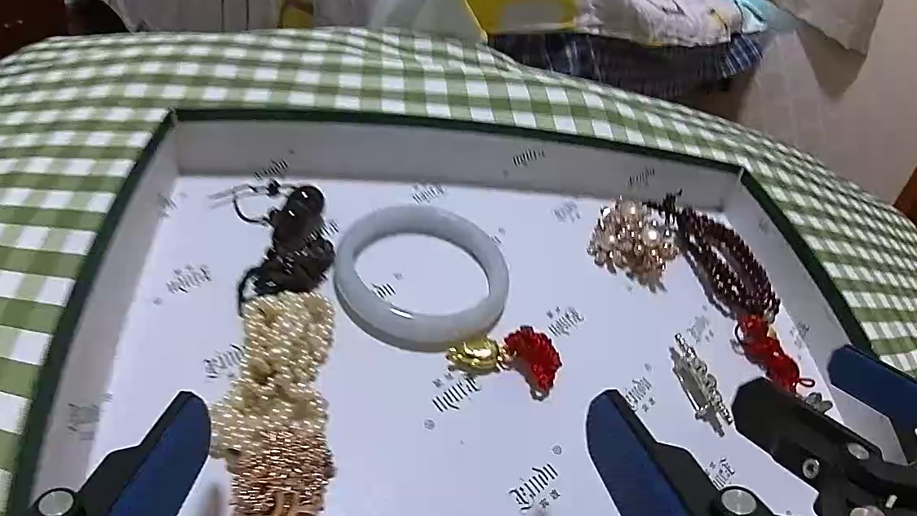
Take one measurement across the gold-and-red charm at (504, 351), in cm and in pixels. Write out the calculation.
Real size ≈ 3.4 cm
Edge pixels: (471, 339), (557, 370)
Size in pixels = √((557 - 471)² + (370 - 339)²) = 91 px
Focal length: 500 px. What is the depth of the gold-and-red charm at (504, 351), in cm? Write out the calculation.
Depth = focal length · real size / size in pixels = 500 · 3.4 / 91 = 18.7 cm
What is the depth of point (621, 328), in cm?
19.7
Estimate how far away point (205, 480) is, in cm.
13.1
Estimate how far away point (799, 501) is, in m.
0.140
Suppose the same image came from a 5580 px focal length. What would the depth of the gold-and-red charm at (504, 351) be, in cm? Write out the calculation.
Depth = focal length · real size / size in pixels = 5580 · 3.4 / 91 = 208.5 cm
